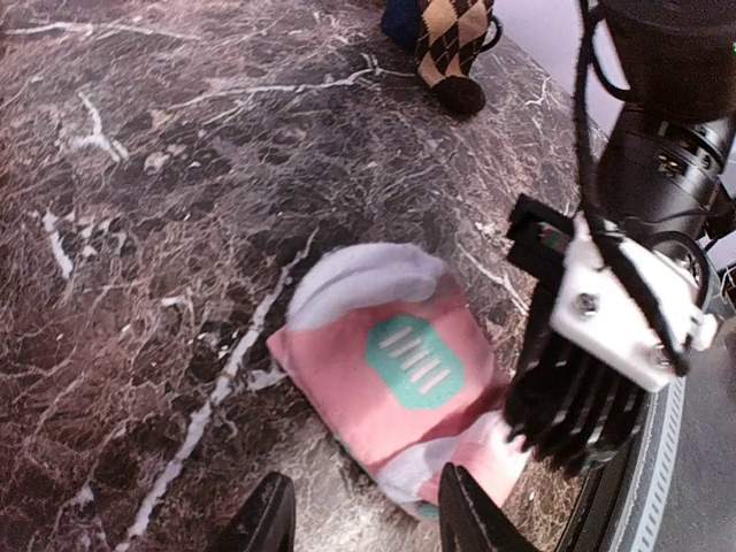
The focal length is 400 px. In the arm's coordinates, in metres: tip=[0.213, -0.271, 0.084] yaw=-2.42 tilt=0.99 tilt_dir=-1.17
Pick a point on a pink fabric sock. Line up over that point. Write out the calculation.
Pink fabric sock: pixel (382, 344)
Where the gripper would land: (288, 479)
Gap right in the image ≈ 0.036 m
Gap up in the image ≈ 0.060 m
Image right, in the arm's axes = (cos(yaw), sin(yaw)) = (cos(-2.42), sin(-2.42)) = (-0.751, -0.661)
Image up, in the arm's axes = (-sin(yaw), cos(yaw)) = (0.661, -0.751)
Move = gap right × image right + gap up × image up = 0.036 × (-0.751, -0.661) + 0.060 × (0.661, -0.751) = (0.013, -0.069) m
Target = tip + move = (0.213, -0.271) + (0.013, -0.069) = (0.226, -0.340) m
Length of the move = √(0.013² + (-0.069)²) = 0.070 m
Lined up to begin with (within 0.02 m)? 0.070 ≥ 0.02, so no
